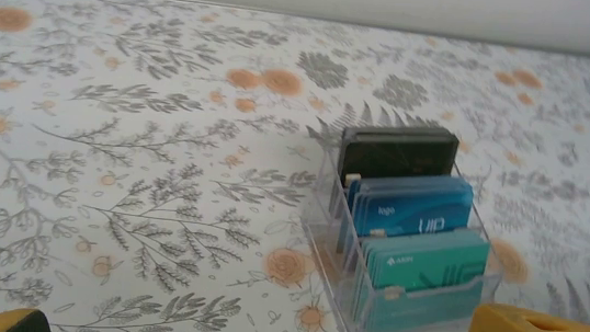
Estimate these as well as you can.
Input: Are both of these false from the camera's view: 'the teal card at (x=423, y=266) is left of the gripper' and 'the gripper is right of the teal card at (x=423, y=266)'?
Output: yes
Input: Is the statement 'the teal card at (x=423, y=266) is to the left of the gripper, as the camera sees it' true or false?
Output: false
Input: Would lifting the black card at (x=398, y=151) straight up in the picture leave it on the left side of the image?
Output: no
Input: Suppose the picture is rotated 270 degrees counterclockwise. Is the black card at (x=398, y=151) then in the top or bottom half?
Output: bottom
